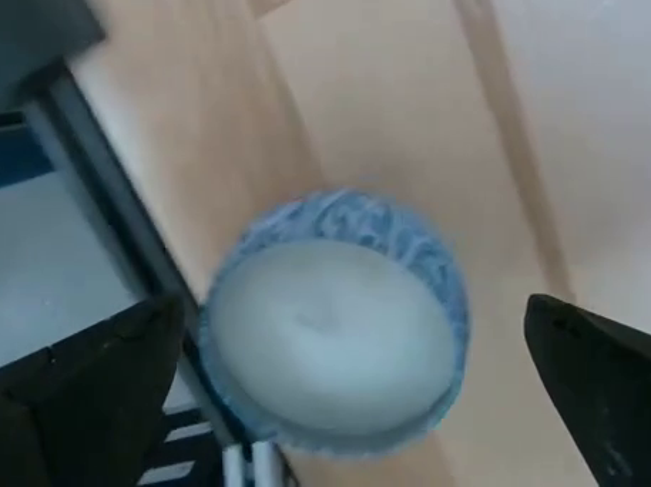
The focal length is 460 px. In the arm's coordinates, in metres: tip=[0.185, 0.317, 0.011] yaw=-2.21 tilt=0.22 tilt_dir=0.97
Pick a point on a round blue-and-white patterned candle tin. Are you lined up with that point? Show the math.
Round blue-and-white patterned candle tin: pixel (334, 325)
Where the gripper would land: (358, 311)
Error right in the image ≈ -0.004 m
Error up in the image ≈ 0.005 m (measured in the arm's xy plane; from this camera angle, the point appears below the landing spot)
Image right, in the arm's axes = (cos(yaw), sin(yaw)) = (cos(-2.21), sin(-2.21)) = (-0.597, -0.803)
Image up, in the arm's axes = (-sin(yaw), cos(yaw)) = (0.803, -0.597)
Move = error right * image right + error up * image up = -0.004 * (-0.597, -0.803) + 0.005 * (0.803, -0.597) = (0.006, 0.000) m
Target = tip + move = (0.185, 0.317) + (0.006, 0.000) = (0.191, 0.317) m
Length of the move = sqrt(0.006^2 + 0.000^2) = 0.006 m
Lined up (within 0.02 m)? 0.006 < 0.02, so yes
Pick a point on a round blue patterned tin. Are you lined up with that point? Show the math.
Round blue patterned tin: pixel (349, 217)
Where the gripper would land: (358, 311)
Error right in the image ≈ -0.002 m
Error up in the image ≈ 0.027 m
Image right, in the arm's axes = (cos(yaw), sin(yaw)) = (cos(-2.21), sin(-2.21)) = (-0.597, -0.803)
Image up, in the arm's axes = (-sin(yaw), cos(yaw)) = (0.803, -0.597)
Move = error right * image right + error up * image up = -0.002 * (-0.597, -0.803) + 0.027 * (0.803, -0.597) = (0.023, -0.015) m
Target = tip + move = (0.185, 0.317) + (0.023, -0.015) = (0.208, 0.302) m
Length of the move = sqrt(0.023^2 + (-0.015)^2) = 0.027 m
Lined up (within 0.02 m)? 0.027 >= 0.02, so no
